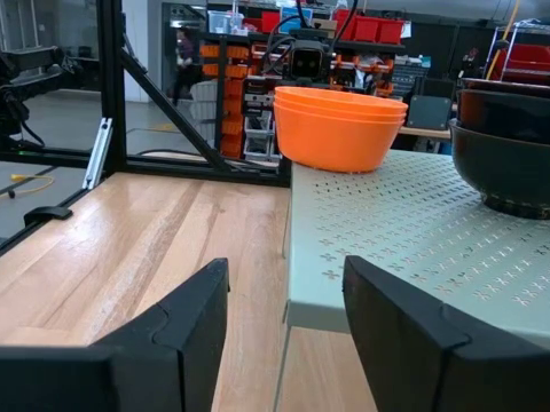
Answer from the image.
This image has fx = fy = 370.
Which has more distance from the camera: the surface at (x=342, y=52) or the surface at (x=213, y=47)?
surface at (x=213, y=47)
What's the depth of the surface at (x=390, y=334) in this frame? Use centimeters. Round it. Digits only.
8
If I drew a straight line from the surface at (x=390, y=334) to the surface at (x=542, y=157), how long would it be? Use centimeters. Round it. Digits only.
20
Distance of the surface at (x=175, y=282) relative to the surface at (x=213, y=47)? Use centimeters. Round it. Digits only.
296
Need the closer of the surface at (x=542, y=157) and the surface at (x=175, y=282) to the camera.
surface at (x=542, y=157)
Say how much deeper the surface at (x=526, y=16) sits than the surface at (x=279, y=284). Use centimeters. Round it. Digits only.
417
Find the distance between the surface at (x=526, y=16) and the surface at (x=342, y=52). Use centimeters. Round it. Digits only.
358
